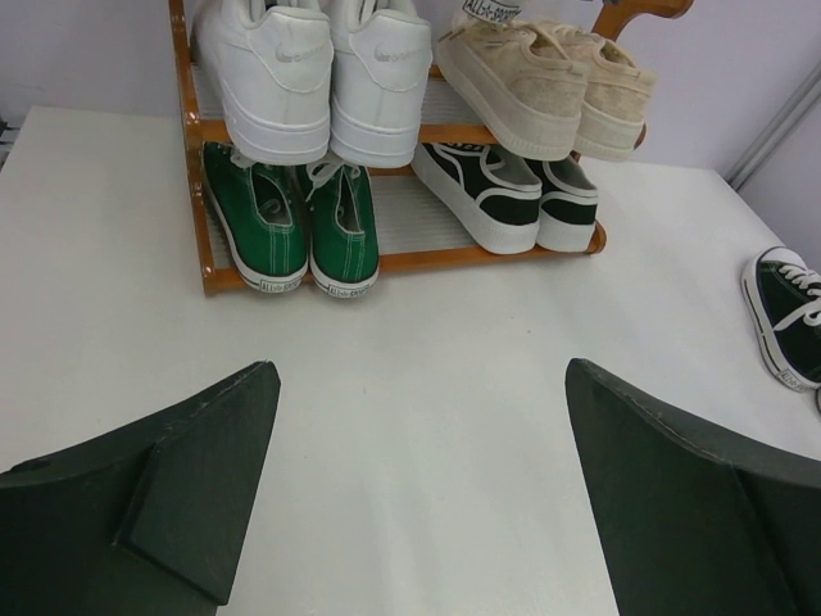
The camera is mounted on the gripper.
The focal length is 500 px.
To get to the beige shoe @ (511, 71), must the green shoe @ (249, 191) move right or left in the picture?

Right

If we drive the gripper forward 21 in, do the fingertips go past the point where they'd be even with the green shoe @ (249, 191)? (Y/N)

Y

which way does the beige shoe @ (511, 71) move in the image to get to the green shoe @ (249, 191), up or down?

Down

